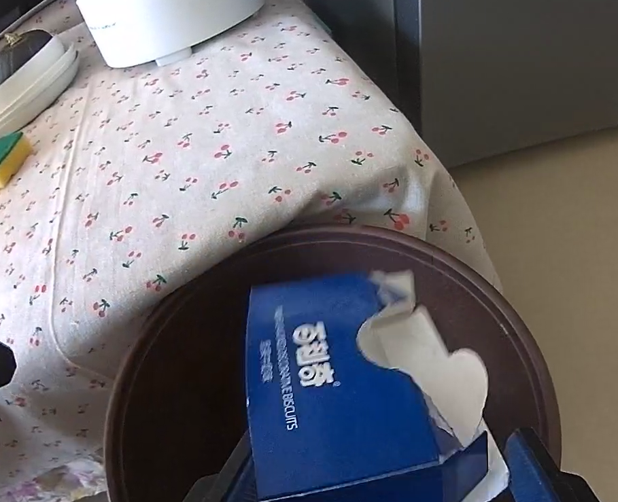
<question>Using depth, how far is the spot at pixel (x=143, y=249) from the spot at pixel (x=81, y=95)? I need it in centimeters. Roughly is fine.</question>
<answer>Roughly 34 centimeters</answer>
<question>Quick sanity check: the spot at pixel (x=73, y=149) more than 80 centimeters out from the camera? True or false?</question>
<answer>False</answer>
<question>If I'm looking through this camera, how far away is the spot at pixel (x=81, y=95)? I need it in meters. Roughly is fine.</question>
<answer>Roughly 0.45 meters</answer>
